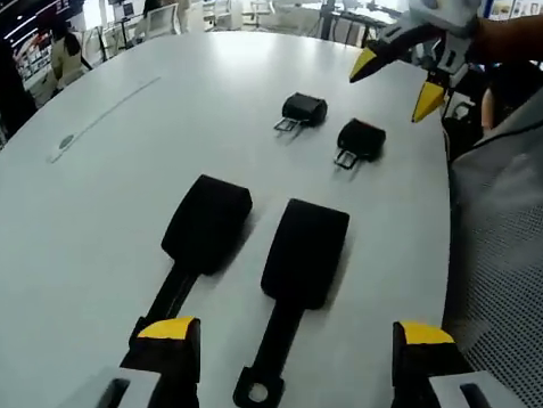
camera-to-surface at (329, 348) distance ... 144 mm.
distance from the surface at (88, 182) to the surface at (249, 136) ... 217 mm.
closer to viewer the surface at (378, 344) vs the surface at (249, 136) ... The surface at (378, 344).
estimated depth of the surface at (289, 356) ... 142 mm.
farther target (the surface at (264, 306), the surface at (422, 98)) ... The surface at (422, 98).
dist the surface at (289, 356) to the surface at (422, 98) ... 257 mm.
